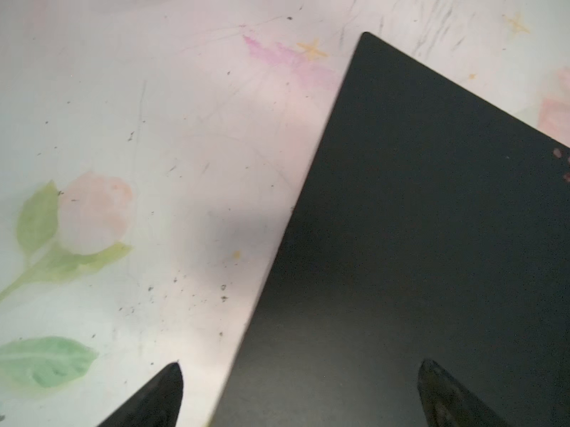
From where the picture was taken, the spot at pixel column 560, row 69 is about 8.7 inches away.
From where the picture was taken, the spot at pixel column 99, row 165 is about 5.9 inches away.
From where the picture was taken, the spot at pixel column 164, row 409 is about 3.1 inches away.
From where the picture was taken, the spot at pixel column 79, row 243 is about 5.6 inches away.
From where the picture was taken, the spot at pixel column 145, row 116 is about 6.3 inches away.
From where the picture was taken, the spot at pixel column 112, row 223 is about 5.8 inches away.
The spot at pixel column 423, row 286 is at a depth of 6.4 inches.
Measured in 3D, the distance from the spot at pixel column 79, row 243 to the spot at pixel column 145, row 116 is 3.2 inches.
